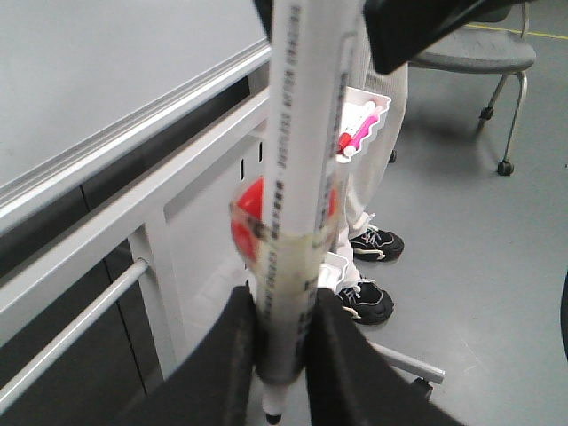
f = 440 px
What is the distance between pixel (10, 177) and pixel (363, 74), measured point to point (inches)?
22.8 inches
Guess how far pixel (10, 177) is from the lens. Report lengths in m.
0.202 metres
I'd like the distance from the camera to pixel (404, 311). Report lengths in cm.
116.5 centimetres
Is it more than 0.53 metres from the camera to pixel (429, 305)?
Yes
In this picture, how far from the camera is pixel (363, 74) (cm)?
69.2 centimetres
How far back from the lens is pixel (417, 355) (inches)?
41.7 inches
